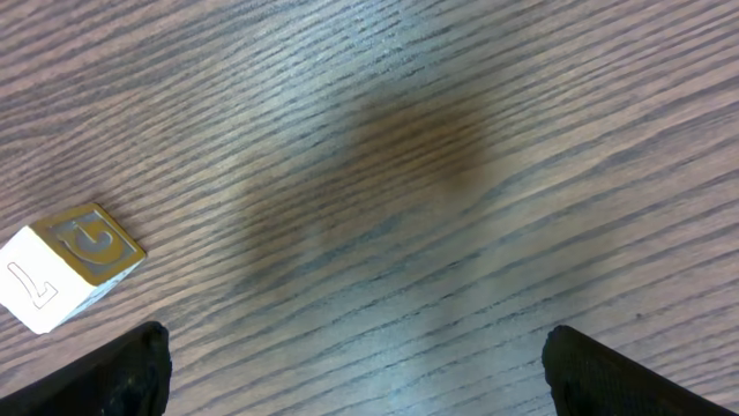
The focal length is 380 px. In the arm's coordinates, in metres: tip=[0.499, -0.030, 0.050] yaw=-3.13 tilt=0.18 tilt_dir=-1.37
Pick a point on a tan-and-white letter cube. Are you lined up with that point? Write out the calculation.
Tan-and-white letter cube: pixel (69, 265)
Spot straight below the gripper: (371, 262)
Gap right in the picture ≈ -0.099 m
Gap up in the picture ≈ 0.008 m
Picture right, in the arm's axes = (cos(yaw), sin(yaw)) = (cos(-3.13), sin(-3.13)) = (-1.000, -0.012)
Picture up, in the arm's axes = (-sin(yaw), cos(yaw)) = (0.012, -1.000)
Move = gap right × picture right + gap up × picture up = -0.099 × (-1.000, -0.012) + 0.008 × (0.012, -1.000) = (0.099, -0.007) m
Target = tip + move = (0.499, -0.030) + (0.099, -0.007) = (0.598, -0.037) m
Length of the move = √(0.099² + (-0.007)²) = 0.099 m
Lined up (within 0.02 m)? 0.099 ≥ 0.02, so no
